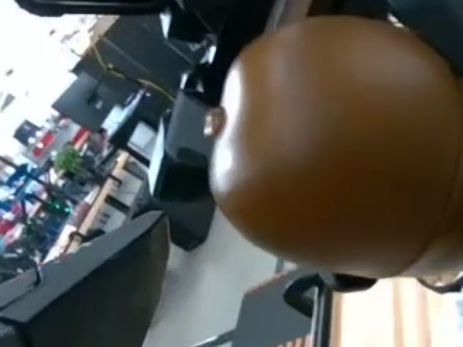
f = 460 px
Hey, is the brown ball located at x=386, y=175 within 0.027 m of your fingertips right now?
No.
